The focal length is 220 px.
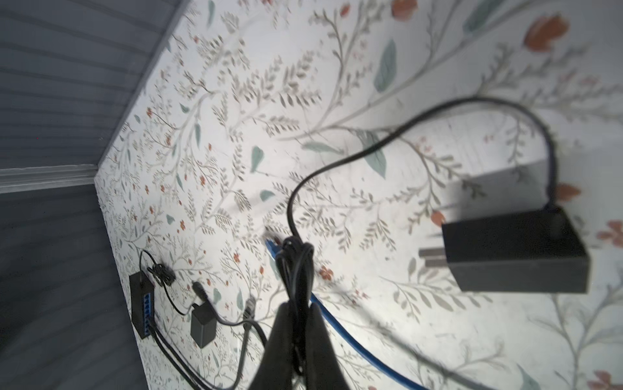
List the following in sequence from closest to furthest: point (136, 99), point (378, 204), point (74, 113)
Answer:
point (378, 204) → point (136, 99) → point (74, 113)

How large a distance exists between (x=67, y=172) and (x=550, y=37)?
999 millimetres

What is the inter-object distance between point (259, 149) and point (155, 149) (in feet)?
0.87

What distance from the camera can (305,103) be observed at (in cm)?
19.5

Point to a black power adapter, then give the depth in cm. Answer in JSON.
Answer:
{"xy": [516, 249], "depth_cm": 10.5}

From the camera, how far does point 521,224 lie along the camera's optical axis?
10.5cm

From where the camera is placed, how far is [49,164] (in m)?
0.62

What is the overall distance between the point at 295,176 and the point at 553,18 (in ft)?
0.59

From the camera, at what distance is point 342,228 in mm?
191

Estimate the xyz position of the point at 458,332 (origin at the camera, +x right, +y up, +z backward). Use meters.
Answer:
(0.108, -0.092, -0.150)

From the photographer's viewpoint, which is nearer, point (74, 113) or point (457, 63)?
point (457, 63)

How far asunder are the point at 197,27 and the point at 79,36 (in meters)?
0.20

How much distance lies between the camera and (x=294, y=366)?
0.06 m

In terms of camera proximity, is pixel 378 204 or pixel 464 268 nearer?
pixel 464 268

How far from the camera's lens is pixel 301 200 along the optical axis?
214mm

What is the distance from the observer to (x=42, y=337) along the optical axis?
1.841ft

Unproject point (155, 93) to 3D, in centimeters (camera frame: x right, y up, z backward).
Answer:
(-23.8, 14.9, -36.0)

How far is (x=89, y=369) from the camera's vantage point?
60.4 cm
